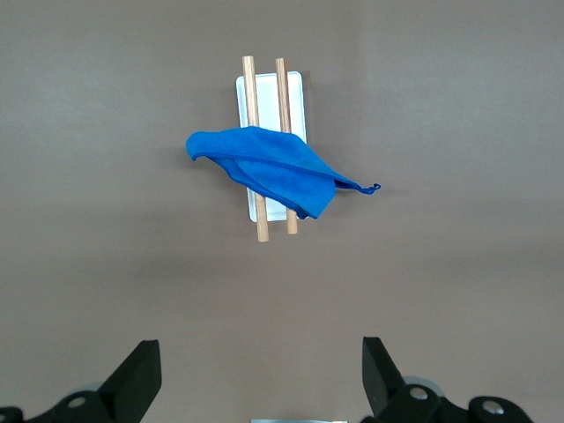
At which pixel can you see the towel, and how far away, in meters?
(274, 166), 0.430 meters

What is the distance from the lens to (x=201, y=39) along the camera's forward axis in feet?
1.771

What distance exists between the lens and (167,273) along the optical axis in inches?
24.24

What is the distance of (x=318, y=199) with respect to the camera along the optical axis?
460 millimetres

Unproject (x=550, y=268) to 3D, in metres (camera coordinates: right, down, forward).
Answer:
(0.473, 0.094, 0.602)

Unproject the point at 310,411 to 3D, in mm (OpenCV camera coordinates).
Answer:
(51, 385, 667)

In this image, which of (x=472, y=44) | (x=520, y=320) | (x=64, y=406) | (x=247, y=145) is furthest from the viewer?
(x=520, y=320)

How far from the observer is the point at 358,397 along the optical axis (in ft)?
2.163

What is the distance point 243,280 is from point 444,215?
37.0 centimetres

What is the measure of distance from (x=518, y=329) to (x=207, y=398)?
0.604 meters

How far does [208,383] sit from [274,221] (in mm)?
347

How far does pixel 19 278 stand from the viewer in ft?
2.039

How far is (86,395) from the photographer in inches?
4.25

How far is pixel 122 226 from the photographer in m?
0.600

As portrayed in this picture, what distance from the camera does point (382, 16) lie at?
529 millimetres

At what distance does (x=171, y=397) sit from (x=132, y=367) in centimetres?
64.0

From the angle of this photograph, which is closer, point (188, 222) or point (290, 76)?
point (290, 76)

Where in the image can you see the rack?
(294, 93)

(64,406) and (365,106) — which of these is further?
(365,106)
